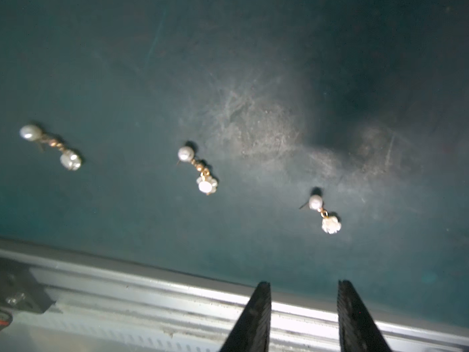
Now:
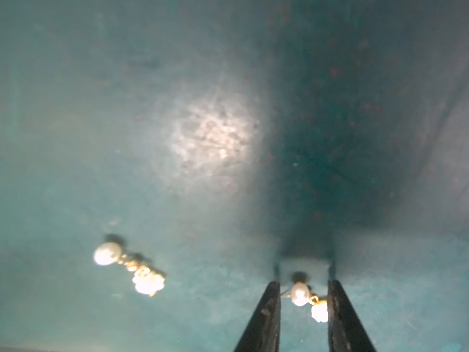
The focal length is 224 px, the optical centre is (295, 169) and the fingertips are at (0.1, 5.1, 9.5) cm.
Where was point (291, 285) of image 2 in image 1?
[309, 197]
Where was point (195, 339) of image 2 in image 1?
[227, 248]
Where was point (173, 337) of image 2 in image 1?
[211, 244]
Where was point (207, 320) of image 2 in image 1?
[240, 228]
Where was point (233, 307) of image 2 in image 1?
[262, 218]
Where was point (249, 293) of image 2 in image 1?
[277, 205]
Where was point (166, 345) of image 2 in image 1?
[203, 252]
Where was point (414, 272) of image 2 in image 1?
[401, 195]
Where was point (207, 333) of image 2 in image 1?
[238, 242]
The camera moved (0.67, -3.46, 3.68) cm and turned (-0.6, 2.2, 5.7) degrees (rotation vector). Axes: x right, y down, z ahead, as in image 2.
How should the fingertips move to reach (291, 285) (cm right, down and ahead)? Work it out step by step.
In image 1: (309, 197)
Lens distortion: small
With the camera's turn undone = (309, 197) rotated by (0.6, -2.2, -5.7) degrees = (303, 193)
Shift in y = 193 - 285 = -92 px
Pixels from centre = 193 - 169 = 24 px
Depth = (focal length * move down - pixels from centre * move ahead) / shift = (224 * (-3.46) - 24 * 3.68) / (-92) = (-775.04 - 88.32) / (-92) = -863.36 / (-92) = 9.4 cm
Right of the camera ~ -0.2 cm
Down from the camera ~ 4.5 cm
From the fingertips = (right, down, depth) - fingertips = (-0.2, 4.5, 9.4) - (0.1, 5.1, 9.5) = (-0.3, -0.6, -0.1) cm
If I closed now, would that point be between the fingertips? yes
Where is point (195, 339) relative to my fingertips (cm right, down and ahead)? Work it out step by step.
In image 1: (227, 248)
Lens distortion: small
With the camera's turn undone = (227, 248) rotated by (0.6, -2.2, -5.7) degrees = (226, 253)
Shift in y = 253 - 339 = -86 px
Pixels from centre = 253 - 169 = 84 px
Depth = (focal length * move down - pixels from centre * move ahead) / shift = (224 * (-3.46) - 84 * 3.68) / (-86) = (-775.04 - 309.12) / (-86) = -1084.16 / (-86) = 12.6 cm
Right of the camera ~ -5.7 cm
Down from the camera ~ 9.0 cm
From the fingertips = (right, down, depth) - fingertips = (-5.7, 9.0, 12.6) - (0.1, 5.1, 9.5) = (-5.8, 3.9, 3.1) cm
If I closed now, would that point be between the fingertips? no
